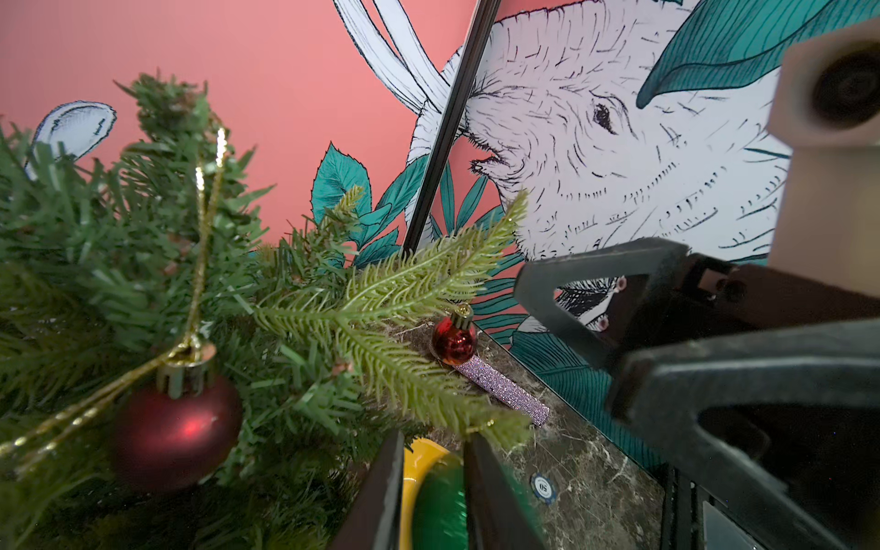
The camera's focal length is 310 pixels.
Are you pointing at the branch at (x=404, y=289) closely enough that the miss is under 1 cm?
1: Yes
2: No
2
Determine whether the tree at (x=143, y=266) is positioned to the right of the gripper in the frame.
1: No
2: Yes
1
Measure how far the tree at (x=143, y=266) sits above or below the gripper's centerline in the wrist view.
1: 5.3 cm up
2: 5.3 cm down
1
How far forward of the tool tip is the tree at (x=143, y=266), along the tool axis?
0.7 cm.
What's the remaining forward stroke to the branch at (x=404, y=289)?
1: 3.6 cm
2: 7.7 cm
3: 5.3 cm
3
